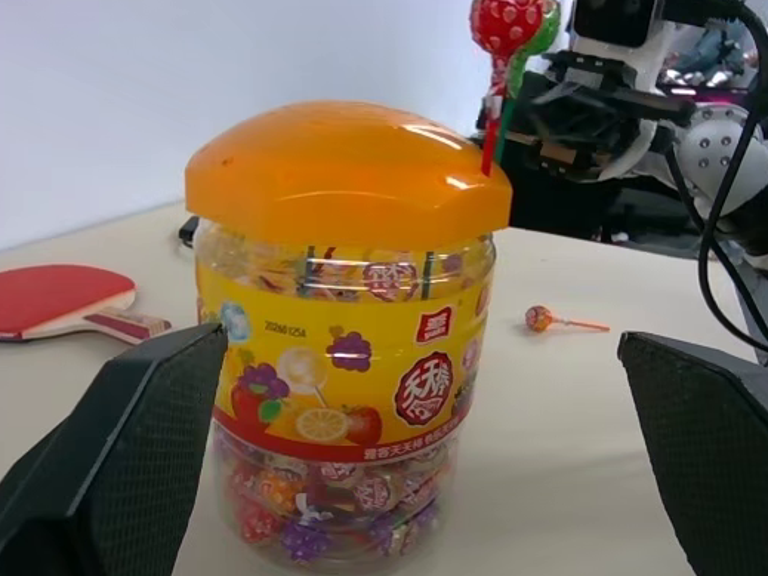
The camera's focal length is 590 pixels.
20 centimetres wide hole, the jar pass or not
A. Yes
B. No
A
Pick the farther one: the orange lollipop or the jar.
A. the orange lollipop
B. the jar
A
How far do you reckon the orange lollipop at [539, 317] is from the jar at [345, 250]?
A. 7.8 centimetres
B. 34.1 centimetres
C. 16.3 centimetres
B
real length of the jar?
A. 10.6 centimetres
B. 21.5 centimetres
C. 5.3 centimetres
B
